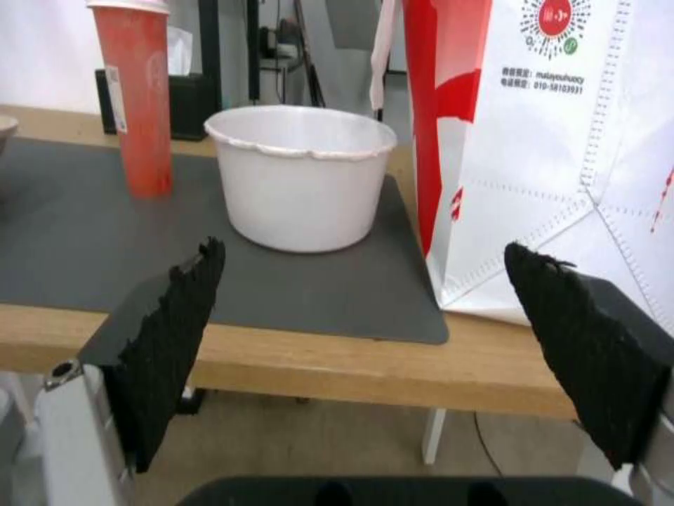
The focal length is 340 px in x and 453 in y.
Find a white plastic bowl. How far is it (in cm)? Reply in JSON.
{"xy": [302, 175], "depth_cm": 34.7}
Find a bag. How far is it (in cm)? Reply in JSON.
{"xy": [561, 156], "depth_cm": 28.2}
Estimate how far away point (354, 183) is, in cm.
37.1
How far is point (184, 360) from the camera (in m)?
0.10
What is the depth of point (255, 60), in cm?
147.2
